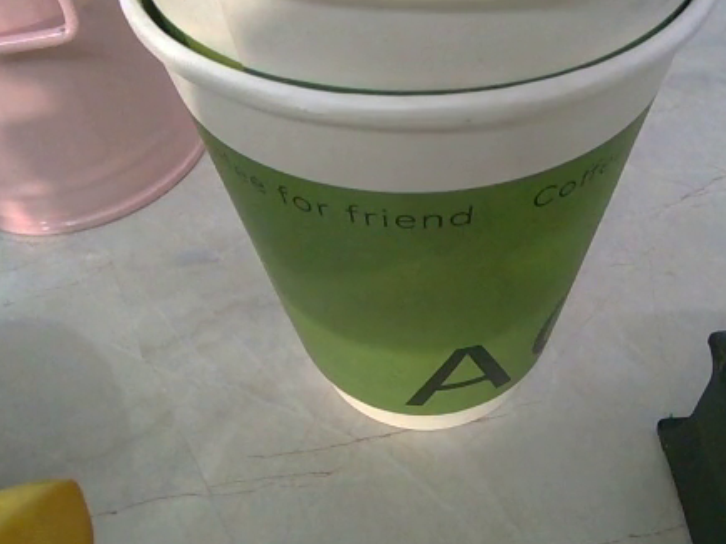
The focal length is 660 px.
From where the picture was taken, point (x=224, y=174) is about 10.3 cm away.
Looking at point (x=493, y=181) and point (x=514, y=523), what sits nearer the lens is point (x=493, y=181).
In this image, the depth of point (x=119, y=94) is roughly 19.4 cm.
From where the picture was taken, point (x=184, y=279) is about 20.3 cm away.
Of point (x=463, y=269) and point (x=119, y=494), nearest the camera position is point (x=463, y=269).
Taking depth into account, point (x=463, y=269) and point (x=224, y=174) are 4.0 cm apart.
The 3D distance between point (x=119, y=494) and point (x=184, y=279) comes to 6.6 cm.
